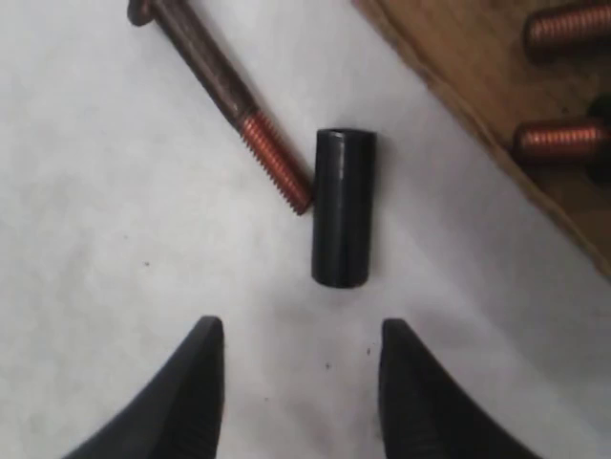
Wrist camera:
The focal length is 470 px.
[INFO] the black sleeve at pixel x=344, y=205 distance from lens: 12.5 cm.
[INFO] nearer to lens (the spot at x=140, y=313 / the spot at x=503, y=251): The spot at x=503, y=251.
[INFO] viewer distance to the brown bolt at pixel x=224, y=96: 13.2 cm.
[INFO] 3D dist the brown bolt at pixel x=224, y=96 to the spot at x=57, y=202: 7.0 cm.
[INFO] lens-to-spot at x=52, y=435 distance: 17.8 cm.
